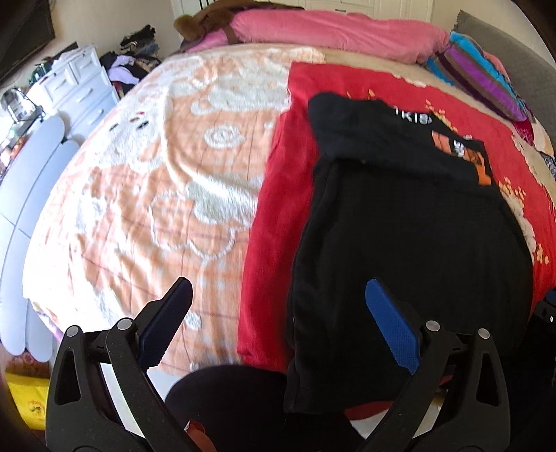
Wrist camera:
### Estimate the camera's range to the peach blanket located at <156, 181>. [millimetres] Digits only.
281

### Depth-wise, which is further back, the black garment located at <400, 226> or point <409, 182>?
point <409, 182>

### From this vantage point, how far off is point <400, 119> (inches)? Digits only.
12.4

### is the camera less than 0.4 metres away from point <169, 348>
yes

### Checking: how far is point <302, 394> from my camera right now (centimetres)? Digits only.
11.4

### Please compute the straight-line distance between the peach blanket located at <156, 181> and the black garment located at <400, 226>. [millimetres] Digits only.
328

